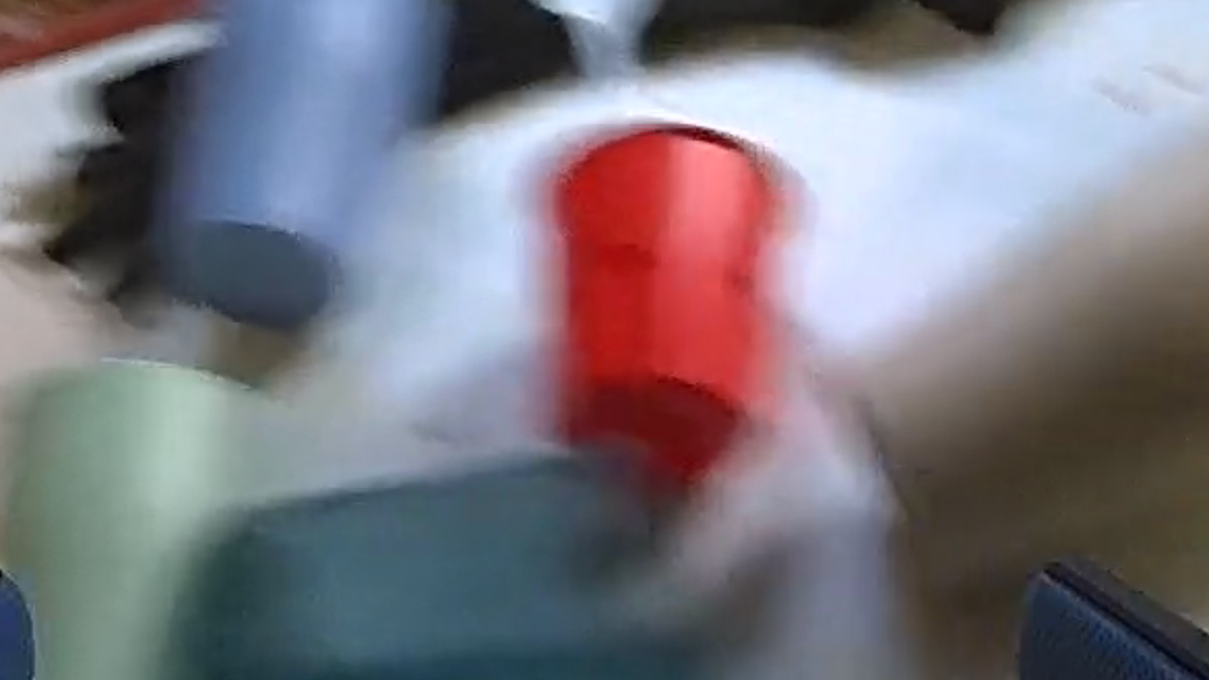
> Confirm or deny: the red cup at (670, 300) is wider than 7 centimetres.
No.
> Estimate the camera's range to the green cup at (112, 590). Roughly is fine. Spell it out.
Thirty-one centimetres.
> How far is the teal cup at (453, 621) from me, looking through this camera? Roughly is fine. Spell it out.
Twenty-eight centimetres.
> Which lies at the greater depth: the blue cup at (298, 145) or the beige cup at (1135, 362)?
The blue cup.
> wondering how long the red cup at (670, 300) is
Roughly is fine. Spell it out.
Nine centimetres.
